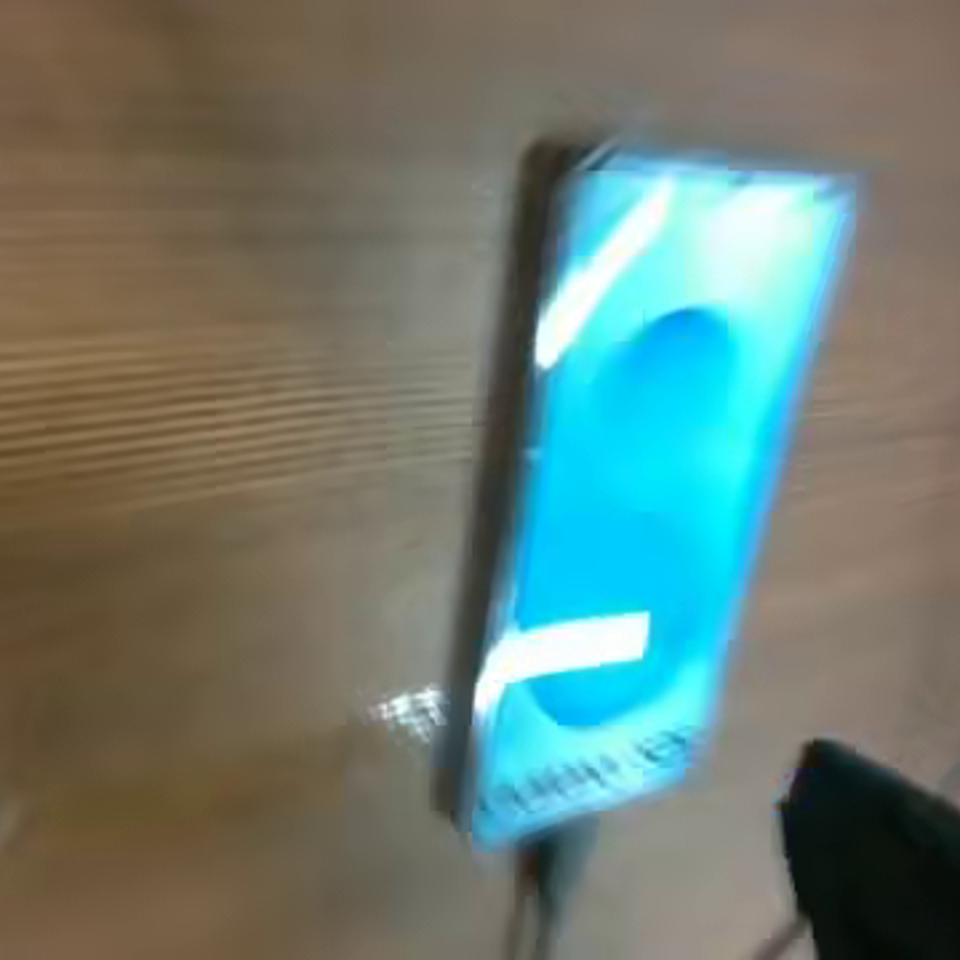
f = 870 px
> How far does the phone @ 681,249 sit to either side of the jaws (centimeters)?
5.1 centimeters to the right
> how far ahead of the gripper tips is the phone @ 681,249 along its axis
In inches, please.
About 3.2 inches
